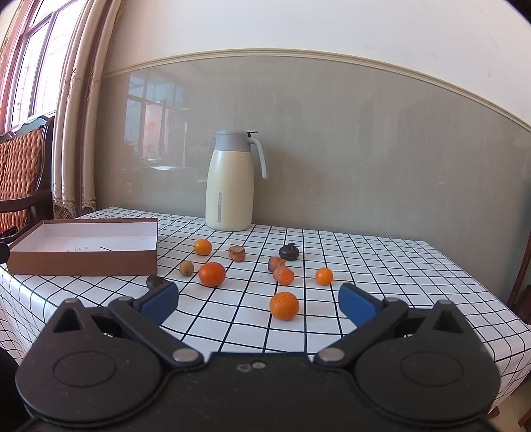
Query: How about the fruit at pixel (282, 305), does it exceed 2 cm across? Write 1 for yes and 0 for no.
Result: 1
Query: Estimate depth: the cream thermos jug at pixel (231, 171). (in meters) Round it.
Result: Maybe 0.64 m.
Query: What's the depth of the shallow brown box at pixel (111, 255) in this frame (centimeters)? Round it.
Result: It's roughly 37 cm from the lens.
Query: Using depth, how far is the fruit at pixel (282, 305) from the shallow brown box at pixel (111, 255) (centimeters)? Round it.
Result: I get 29 cm.
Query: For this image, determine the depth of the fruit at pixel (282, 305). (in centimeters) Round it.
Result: Approximately 31 cm.
